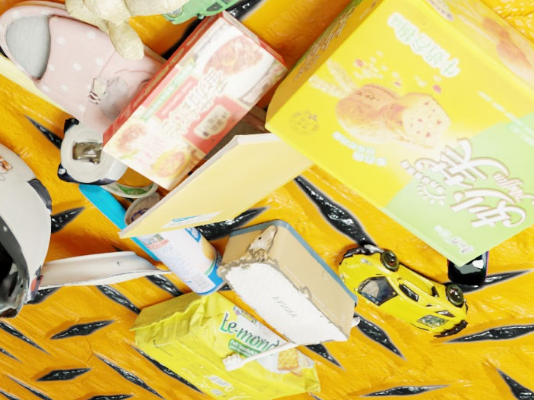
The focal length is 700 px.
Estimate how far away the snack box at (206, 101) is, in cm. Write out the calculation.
Endpoints: (255, 34), (133, 170)
Real span ≈ 15.1 cm
Span in the image = √((255 − 133)² + (170 − 34)²) = 183 px
Depth = focal length × real span / span in the image = 700 × 15.1 / 183 = 57.8 cm
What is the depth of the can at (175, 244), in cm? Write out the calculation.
Endpoints: (132, 203), (222, 286)
Real span ≈ 13.9 cm
Span in the image = √((222 − 132)² + (286 − 203)²) = 122 px
Depth = focal length × real span / span in the image = 700 × 13.9 / 122 = 79.8 cm
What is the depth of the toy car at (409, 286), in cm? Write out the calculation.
Endpoints: (342, 259), (466, 323)
Real span ≈ 15.3 cm
Span in the image = √((466 − 342)² + (323 − 259)²) = 140 px
Depth = focal length × real span / span in the image = 700 × 15.3 / 140 = 76.5 cm
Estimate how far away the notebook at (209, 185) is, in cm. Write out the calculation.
Endpoints: (123, 237), (277, 136)
Real span ≈ 17.0 cm
Span in the image = √((277 − 123)² + (237 − 136)²) = 184 px
Depth = focal length × real span / span in the image = 700 × 17.0 / 184 = 64.7 cm
